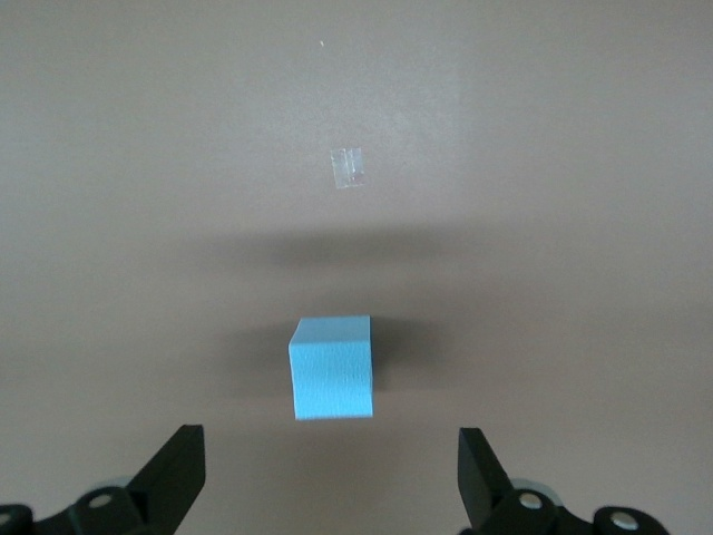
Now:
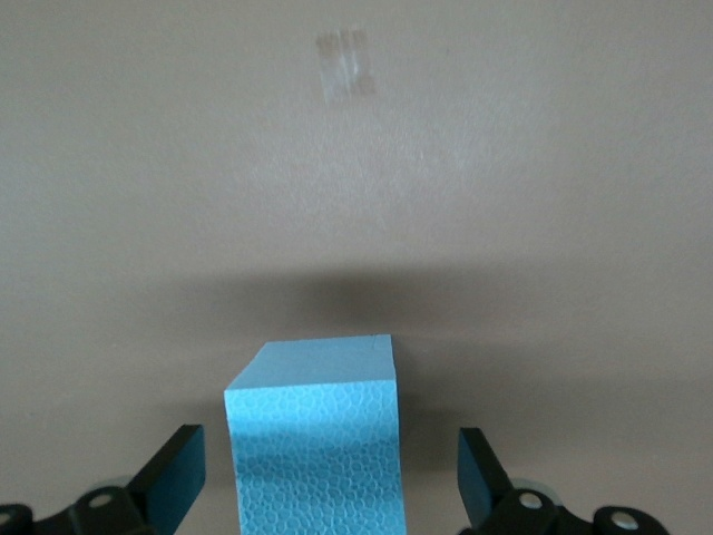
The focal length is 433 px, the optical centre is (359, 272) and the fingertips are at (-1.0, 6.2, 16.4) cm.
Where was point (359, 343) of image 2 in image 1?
[351, 319]
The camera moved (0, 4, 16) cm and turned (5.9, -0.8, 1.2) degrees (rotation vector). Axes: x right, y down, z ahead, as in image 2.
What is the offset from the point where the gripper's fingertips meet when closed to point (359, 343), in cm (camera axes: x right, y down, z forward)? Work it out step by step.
In image 1: (351, 319)
Lens distortion: small, but the shift is too small to rely on once the turn is undone
Depth by eye ≈ 18.0 cm
Right of the camera = (x - centre x) * depth / focal length = (359 - 359) * 18.0 / 433 = 0.0 cm
Down from the camera = (y - centre y) * depth / focal length = (343 - 272) * 18.0 / 433 = 3.0 cm
From the fingertips = (right, down, depth) - fingertips = (0.0, 3.0, 18.0) - (-1.0, 6.2, 16.4) = (1.0, -3.2, 1.6) cm
Between the fingers? no
